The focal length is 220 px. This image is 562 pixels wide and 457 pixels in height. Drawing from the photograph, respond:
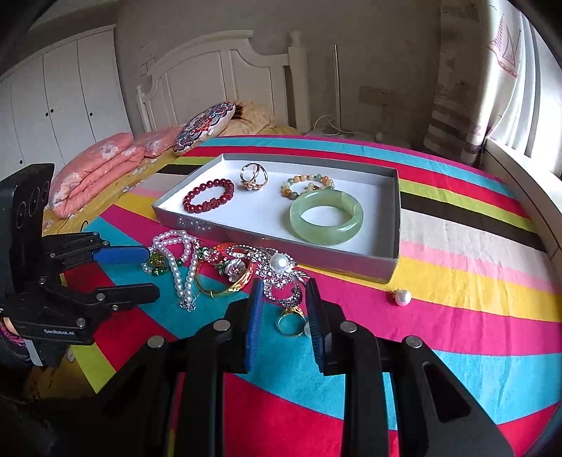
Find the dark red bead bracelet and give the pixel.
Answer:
[209,199]

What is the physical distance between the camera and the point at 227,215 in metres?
0.265

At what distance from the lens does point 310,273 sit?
0.188 m

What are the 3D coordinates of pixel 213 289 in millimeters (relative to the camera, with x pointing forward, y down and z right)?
(184, 51, -63)

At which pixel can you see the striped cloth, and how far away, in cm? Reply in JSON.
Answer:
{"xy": [457, 316], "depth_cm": 12.9}

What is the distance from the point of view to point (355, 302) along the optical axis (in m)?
0.161

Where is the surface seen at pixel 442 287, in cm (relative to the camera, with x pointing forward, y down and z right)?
(15.4, 5.0, 14.6)

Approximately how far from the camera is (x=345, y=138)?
2.957 feet

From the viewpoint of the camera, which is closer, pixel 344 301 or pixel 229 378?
pixel 229 378

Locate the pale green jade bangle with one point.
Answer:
(327, 216)

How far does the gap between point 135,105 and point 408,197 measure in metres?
2.352

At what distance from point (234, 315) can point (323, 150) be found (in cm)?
39.1

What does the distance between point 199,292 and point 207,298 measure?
10 millimetres

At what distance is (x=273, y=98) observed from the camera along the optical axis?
1039 millimetres

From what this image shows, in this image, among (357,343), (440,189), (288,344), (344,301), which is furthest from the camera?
(440,189)

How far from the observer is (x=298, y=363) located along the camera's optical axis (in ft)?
0.426

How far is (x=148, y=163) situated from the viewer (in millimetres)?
1053

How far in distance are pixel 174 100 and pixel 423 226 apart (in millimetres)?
1767

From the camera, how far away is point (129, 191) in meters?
0.393

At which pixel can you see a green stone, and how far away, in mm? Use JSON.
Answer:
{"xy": [290, 318], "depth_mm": 157}

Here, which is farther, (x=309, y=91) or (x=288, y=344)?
(x=309, y=91)
